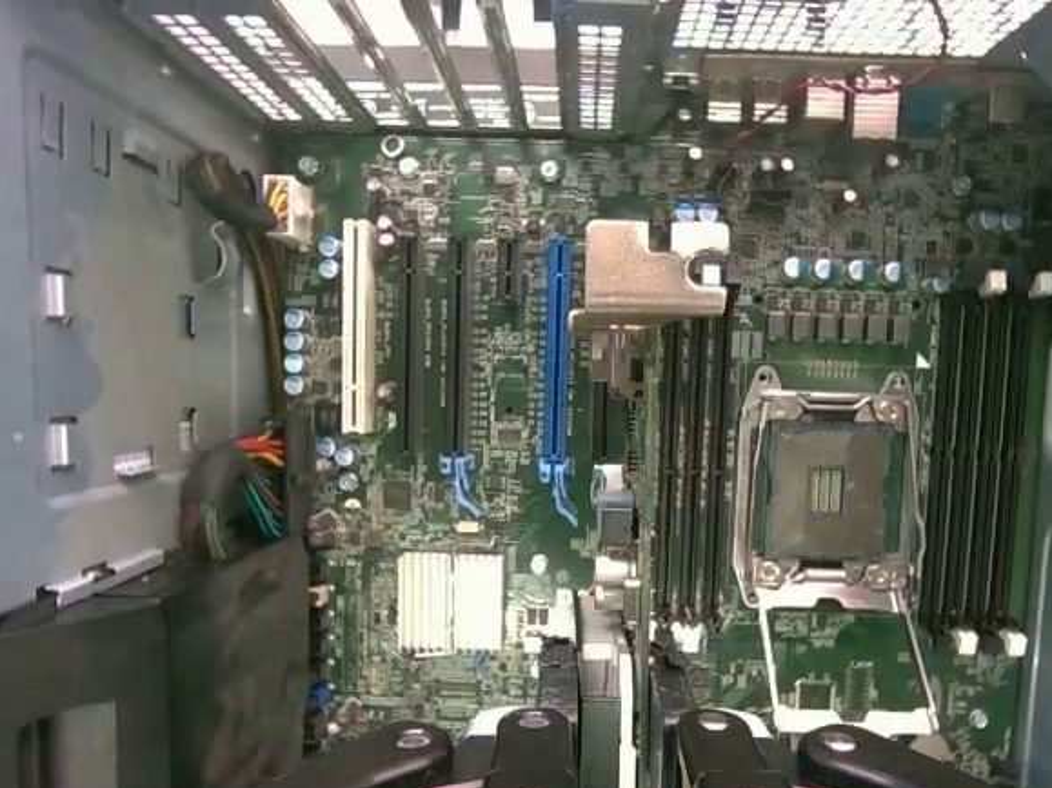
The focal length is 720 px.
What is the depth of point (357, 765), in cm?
9.1
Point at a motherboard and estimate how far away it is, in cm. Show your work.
Pixel: (798, 467)
Edge pixels: (290, 389), (1035, 439)
Span in pixels = √((1035 - 290)² + (439 - 389)²) = 747 px
Actual span ≈ 31.3 cm
Distance = focal length × actual span / span in pixels = 720 × 31.3 / 747 = 30.2 cm
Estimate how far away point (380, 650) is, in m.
0.31
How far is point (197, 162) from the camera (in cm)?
23.5
